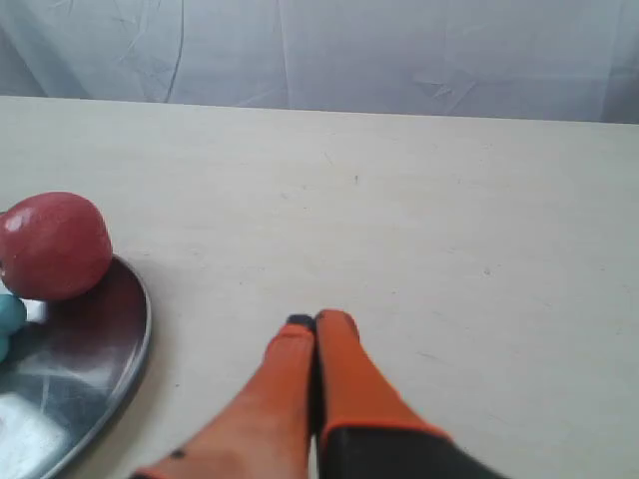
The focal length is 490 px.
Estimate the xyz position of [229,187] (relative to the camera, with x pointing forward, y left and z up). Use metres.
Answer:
(0.536, 0.097, 0.036)

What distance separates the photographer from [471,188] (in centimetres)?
51.5

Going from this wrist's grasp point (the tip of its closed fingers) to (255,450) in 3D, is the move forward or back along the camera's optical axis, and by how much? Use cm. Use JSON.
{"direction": "back", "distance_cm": 5.6}

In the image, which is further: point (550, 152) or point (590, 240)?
point (550, 152)

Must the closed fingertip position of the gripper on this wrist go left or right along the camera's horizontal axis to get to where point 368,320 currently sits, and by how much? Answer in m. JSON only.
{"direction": "right", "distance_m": 0.038}

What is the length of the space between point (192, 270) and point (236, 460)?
0.370 meters

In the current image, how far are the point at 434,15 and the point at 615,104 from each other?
0.292 meters

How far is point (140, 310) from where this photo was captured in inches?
14.32

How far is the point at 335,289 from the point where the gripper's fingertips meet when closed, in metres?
0.273

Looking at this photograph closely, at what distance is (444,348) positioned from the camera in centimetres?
33.9

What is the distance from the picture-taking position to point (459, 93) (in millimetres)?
775

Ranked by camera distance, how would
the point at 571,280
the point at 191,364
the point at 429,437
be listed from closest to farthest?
the point at 429,437, the point at 191,364, the point at 571,280

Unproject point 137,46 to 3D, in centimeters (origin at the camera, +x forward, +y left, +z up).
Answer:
(87.0, 31.7, 30.5)

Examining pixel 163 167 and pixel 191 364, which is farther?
pixel 163 167

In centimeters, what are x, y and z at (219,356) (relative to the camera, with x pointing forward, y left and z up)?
(34.0, 6.8, -9.4)

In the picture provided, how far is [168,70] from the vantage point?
884 mm

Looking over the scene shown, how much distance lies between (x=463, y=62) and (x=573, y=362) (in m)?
0.538

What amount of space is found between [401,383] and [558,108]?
23.46 inches

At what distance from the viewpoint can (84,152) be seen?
0.621 metres

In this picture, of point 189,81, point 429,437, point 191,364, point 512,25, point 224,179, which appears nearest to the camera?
point 429,437

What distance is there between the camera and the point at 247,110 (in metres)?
0.723

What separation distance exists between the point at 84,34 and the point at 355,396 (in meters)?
0.971

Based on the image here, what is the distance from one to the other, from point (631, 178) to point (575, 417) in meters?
0.328

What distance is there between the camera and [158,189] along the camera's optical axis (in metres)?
0.538

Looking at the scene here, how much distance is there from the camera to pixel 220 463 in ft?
0.199

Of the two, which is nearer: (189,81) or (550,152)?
(550,152)

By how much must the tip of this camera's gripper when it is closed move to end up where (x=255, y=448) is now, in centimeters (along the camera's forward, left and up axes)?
(-5.5, 0.8, 0.2)
